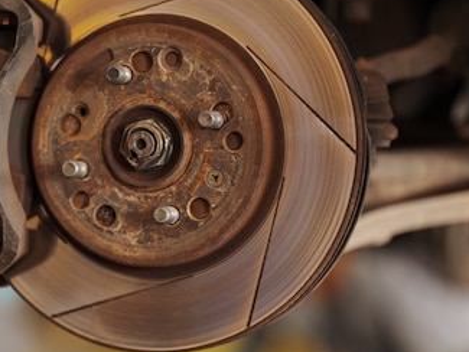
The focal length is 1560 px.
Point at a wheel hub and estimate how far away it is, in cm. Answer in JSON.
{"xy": [159, 144], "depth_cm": 112.5}
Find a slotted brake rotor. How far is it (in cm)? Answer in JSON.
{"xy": [183, 149], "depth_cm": 113.9}
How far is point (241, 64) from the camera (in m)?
1.141
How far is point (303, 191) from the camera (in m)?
1.149
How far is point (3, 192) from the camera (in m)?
1.142
